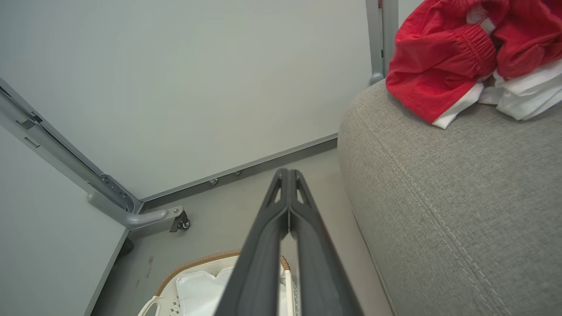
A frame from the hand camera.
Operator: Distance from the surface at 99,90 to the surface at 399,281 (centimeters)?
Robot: 78.7 centimeters
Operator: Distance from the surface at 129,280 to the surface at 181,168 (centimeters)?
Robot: 39.1 centimeters
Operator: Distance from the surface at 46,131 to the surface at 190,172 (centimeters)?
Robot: 43.5 centimeters
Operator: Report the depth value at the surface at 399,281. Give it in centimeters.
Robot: 23.2 centimeters
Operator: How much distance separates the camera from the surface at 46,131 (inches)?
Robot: 24.3 inches
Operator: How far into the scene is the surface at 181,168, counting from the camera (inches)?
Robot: 30.3 inches
